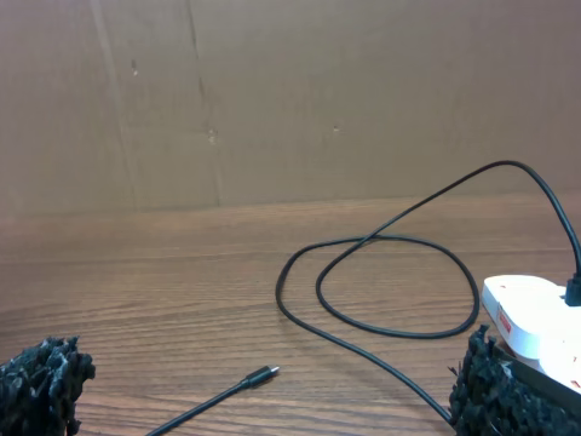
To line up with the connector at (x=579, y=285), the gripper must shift right.
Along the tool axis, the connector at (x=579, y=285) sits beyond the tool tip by 16.4 cm.
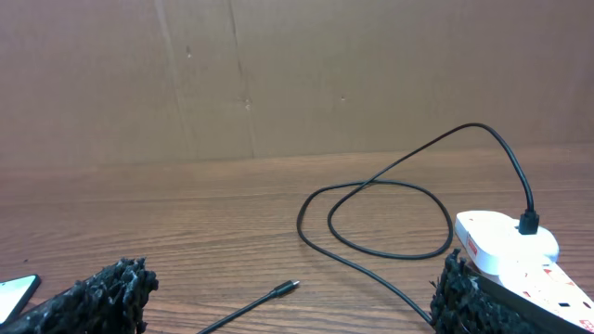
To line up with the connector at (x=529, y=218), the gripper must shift right.
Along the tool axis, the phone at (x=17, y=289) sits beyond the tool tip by 18.6 cm.
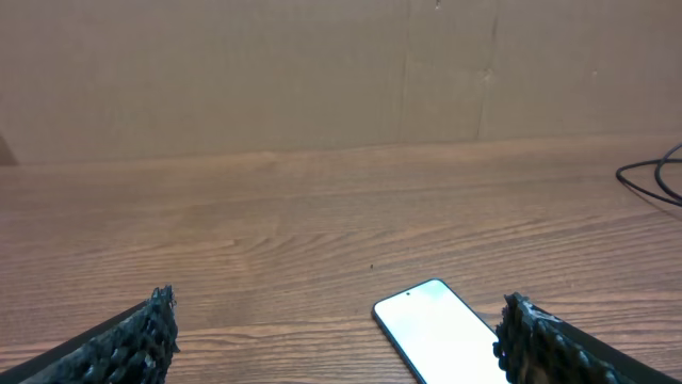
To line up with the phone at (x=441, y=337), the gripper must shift right.
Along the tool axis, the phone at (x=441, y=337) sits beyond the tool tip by 12.3 cm.
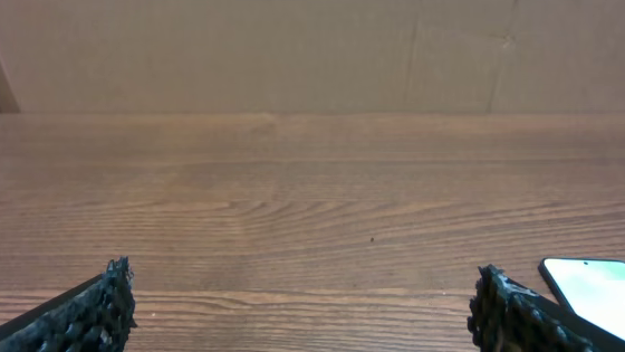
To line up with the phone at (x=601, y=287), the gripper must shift right.
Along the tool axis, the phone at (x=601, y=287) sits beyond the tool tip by 14.5 cm.
